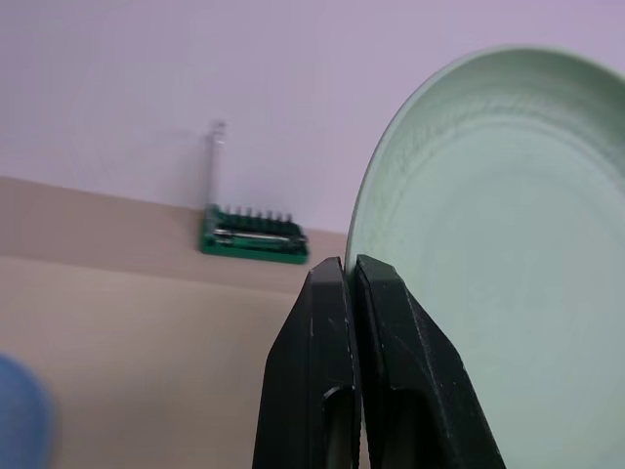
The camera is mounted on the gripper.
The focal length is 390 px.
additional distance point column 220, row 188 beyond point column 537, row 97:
429 mm
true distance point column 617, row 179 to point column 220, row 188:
497 mm
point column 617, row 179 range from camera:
164 mm
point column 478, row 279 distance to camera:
134 mm
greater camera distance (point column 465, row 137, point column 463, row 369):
Point column 465, row 137
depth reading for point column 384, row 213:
123 mm
